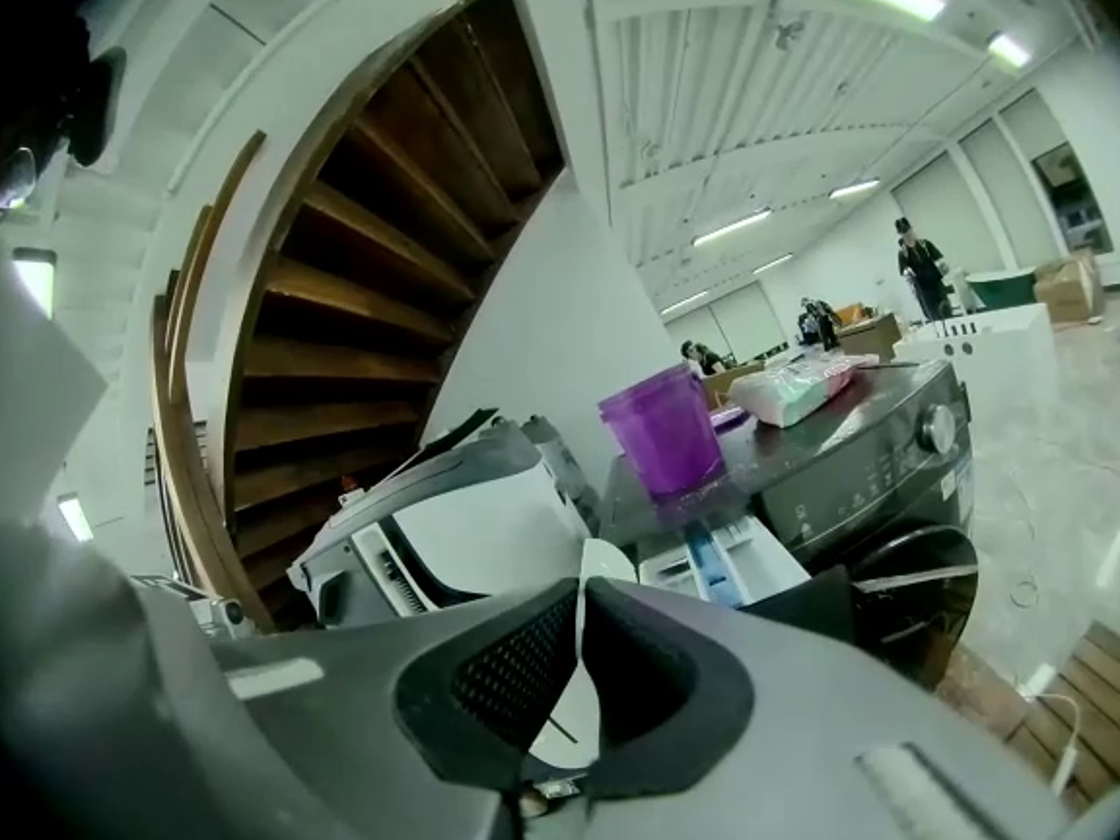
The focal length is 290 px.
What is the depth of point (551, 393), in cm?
173.3
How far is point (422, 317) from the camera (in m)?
1.386
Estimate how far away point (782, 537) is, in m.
0.296
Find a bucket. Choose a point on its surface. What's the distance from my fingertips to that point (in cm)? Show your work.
Where the fingertips would meet: at (572, 574), depth ≈ 10.7 cm
Bucket: at (660, 422), depth ≈ 39.8 cm
Forward = object depth − fingertip depth = 39.8 − 10.7 = 29.1 cm
Right of the fingertips ≈ 10.3 cm
Down from the fingertips ≈ -7.2 cm
Total distance = √(forward² + right² + down²) = √(29.1² + 10.3² + (-7.2)²) = 31.7 cm
